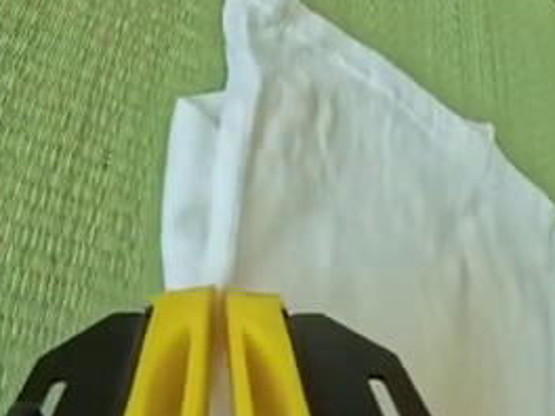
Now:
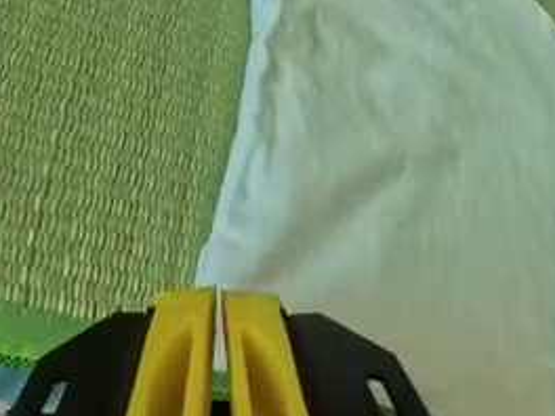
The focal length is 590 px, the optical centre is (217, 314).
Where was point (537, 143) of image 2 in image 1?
out of view
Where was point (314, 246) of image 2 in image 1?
out of view
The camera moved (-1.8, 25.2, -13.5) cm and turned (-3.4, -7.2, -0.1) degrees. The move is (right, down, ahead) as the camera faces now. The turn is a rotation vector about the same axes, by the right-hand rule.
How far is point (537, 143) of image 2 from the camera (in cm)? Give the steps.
Match in image 1: out of view, so can't triangulate
Depth ≈ 55.3 cm
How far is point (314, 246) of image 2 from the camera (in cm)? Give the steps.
Match in image 1: out of view, so can't triangulate
Depth ≈ 38.3 cm
